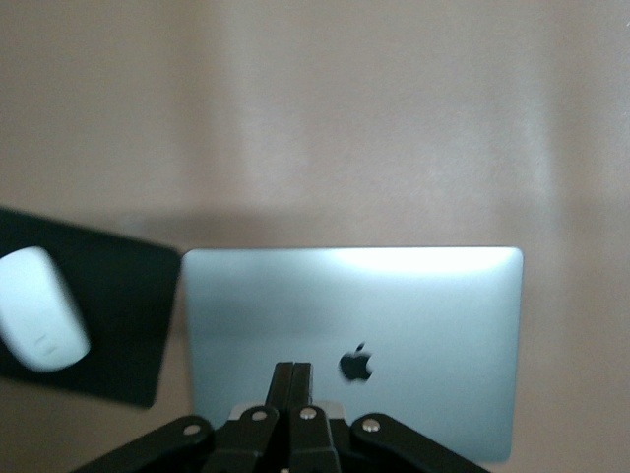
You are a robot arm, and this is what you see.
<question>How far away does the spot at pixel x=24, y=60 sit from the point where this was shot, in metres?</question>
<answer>0.323 m</answer>
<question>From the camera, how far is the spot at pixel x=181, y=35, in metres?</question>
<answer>0.320 m</answer>
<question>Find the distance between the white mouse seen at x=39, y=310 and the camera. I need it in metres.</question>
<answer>0.329 m</answer>
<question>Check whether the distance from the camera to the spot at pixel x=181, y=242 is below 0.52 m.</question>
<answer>yes</answer>
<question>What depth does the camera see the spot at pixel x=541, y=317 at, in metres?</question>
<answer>0.352 m</answer>
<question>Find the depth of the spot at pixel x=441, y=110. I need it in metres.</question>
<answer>0.328 m</answer>
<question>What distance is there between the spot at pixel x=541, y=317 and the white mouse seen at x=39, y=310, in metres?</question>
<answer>0.451 m</answer>
